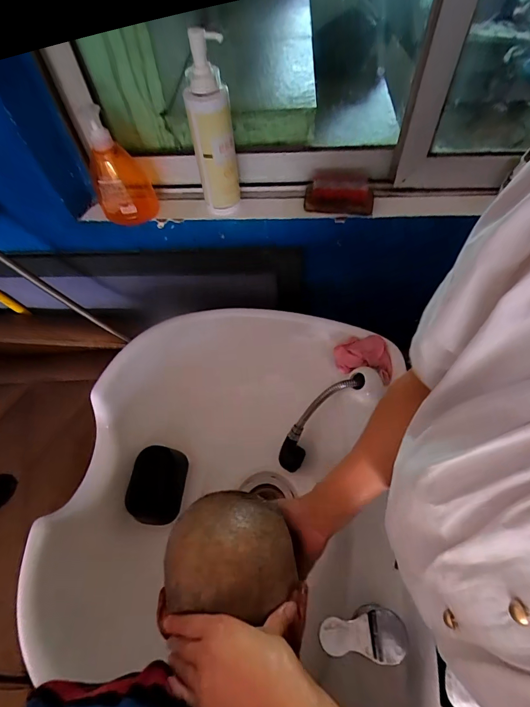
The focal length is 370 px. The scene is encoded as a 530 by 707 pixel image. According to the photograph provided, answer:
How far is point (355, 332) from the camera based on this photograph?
0.672 metres

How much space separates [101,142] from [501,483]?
2.062ft

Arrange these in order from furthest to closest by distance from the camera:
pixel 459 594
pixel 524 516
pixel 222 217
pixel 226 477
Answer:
pixel 226 477 → pixel 222 217 → pixel 459 594 → pixel 524 516

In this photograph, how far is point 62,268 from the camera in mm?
724

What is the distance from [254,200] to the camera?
26.10 inches

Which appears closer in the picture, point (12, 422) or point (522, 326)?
point (522, 326)

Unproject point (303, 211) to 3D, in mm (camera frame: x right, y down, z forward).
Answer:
(69, -254, 657)

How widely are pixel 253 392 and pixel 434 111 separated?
1.737 ft

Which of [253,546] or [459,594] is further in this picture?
[253,546]

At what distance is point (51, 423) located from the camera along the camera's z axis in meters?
0.701

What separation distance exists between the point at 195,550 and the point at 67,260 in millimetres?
601

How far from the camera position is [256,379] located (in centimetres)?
69.9

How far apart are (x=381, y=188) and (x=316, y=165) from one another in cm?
11.9

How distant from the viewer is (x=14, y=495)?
637 mm

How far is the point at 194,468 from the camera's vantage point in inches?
27.53

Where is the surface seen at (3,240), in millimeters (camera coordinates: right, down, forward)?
(-495, -213, 695)

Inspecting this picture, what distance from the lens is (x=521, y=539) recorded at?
19.0cm

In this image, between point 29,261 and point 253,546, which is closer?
point 253,546

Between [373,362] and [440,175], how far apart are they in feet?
1.082

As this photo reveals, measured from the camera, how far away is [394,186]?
2.090 feet

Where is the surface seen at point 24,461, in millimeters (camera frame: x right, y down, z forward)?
(-444, 198, 677)

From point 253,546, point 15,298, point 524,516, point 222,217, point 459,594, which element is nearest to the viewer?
point 524,516

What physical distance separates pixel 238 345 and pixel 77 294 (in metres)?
0.378
